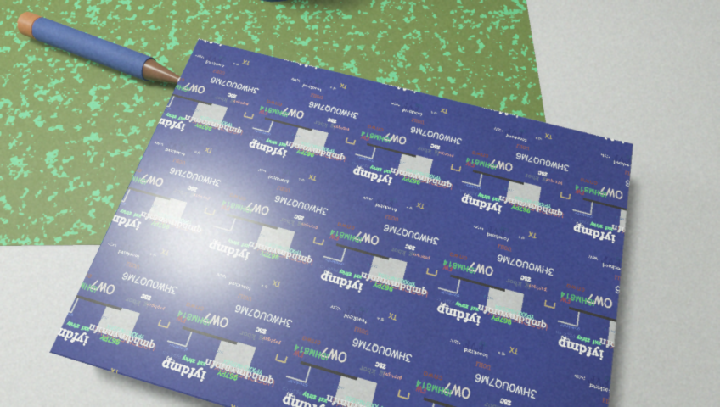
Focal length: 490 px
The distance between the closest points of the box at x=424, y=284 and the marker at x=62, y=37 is 0.7 centimeters.
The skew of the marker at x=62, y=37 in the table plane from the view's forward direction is 69 deg.
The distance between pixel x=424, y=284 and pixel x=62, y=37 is 27.6 centimeters.
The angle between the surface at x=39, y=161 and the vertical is 90 deg.
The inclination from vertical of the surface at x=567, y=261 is 90 deg.
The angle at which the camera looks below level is 70 deg.
